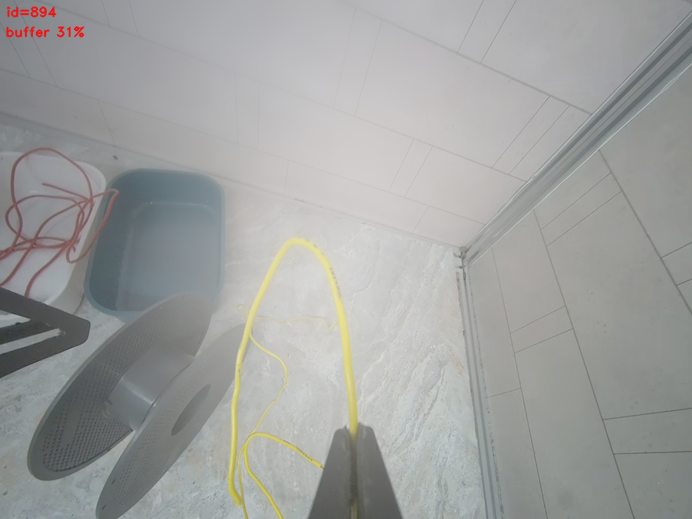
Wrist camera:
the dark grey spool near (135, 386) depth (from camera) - 27.0 cm
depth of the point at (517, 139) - 50.8 cm
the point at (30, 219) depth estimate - 46.6 cm
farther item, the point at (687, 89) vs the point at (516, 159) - the point at (516, 159)
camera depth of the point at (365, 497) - 6.2 cm
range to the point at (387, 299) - 56.8 cm
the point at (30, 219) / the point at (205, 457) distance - 43.4 cm
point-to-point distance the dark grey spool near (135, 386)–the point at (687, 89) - 71.1 cm
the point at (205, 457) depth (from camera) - 36.9 cm
